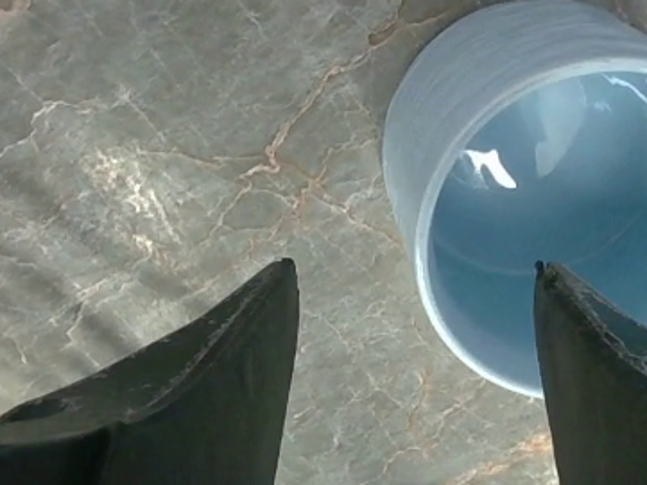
<question>Compare the depth of the surface at column 138, row 124 and the surface at column 529, row 42; which is closer to the camera?</question>
<answer>The surface at column 529, row 42</answer>
<question>Tell me which of the surface at column 69, row 328 and the surface at column 364, row 49 sits nearer to the lens.</question>
<answer>The surface at column 364, row 49</answer>
<question>What's the 3D distance the surface at column 529, row 42 to the surface at column 262, row 210? A rough figure will do.</question>
<answer>Approximately 12 cm</answer>
<question>Please tell me the depth of the surface at column 262, row 210 as seen from the camera. A rough figure will do.</question>
<answer>Approximately 26 cm</answer>
<question>How long would a straight line from the surface at column 364, row 49 to the surface at column 69, row 328 be? A rough figure will do.</question>
<answer>Approximately 15 cm</answer>
<question>What's the camera's distance to the surface at column 554, row 249? A rough figure will do.</question>
<answer>Approximately 25 cm</answer>
